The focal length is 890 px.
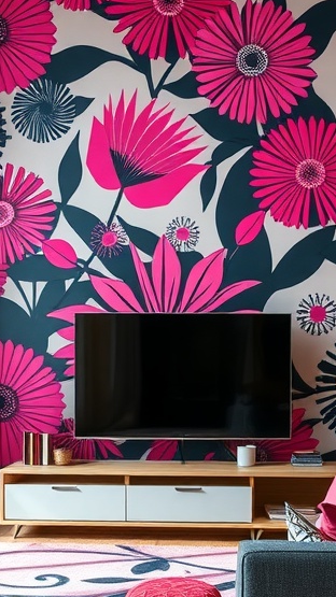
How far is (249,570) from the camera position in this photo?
7.45 feet

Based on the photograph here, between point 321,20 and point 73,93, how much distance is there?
1.40 m

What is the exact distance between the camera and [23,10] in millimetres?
4936

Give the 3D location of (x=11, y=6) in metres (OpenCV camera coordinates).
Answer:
(-0.86, -1.60, 4.94)

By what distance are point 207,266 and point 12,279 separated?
3.52ft

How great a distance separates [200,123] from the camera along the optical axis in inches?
192

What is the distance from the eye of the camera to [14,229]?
492 cm

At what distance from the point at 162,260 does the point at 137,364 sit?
1.98ft

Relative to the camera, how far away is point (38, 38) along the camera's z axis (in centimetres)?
493

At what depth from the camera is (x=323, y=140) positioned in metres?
4.83

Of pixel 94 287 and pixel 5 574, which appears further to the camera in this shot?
pixel 94 287

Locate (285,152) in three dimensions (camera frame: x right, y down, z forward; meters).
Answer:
(0.64, -0.79, 4.84)

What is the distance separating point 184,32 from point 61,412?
85.9 inches

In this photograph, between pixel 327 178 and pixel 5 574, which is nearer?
pixel 5 574

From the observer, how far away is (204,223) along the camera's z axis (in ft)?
15.9

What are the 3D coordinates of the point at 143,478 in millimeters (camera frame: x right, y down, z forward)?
(-124, 922, 4565)

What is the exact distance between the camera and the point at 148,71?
16.1 ft

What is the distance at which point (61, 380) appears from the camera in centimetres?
489

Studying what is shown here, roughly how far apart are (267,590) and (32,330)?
288cm

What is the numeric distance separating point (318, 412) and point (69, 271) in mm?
1558

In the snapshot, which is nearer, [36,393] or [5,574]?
[5,574]
